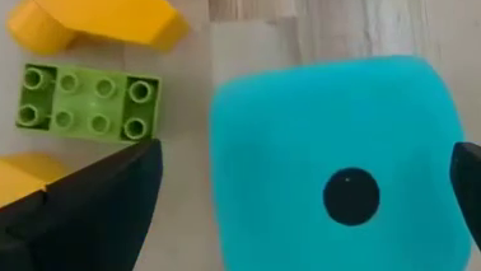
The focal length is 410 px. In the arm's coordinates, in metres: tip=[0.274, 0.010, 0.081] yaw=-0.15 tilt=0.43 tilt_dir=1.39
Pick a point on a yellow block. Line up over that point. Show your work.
Yellow block: at (19, 174)
Going straight down, the gripper lands at: (310, 156)
Offset right in the picture ≈ -0.113 m
Offset up in the picture ≈ -0.014 m
Picture right, in the arm's axes = (cos(yaw), sin(yaw)) = (cos(-0.15), sin(-0.15)) = (0.989, -0.149)
Picture up, in the arm's axes = (-sin(yaw), cos(yaw)) = (0.149, 0.989)
Move = offset right · picture right + offset up · picture up = -0.113 · (0.989, -0.149) + (-0.014) · (0.149, 0.989) = (-0.114, 0.003) m
Target = tip + move = (0.274, 0.010) + (-0.114, 0.003) = (0.160, 0.013) m
Distance to move = √((-0.114)² + 0.003²) = 0.114 m
Lined up before the move (within 0.02 m)? 0.114 ≥ 0.02, so no
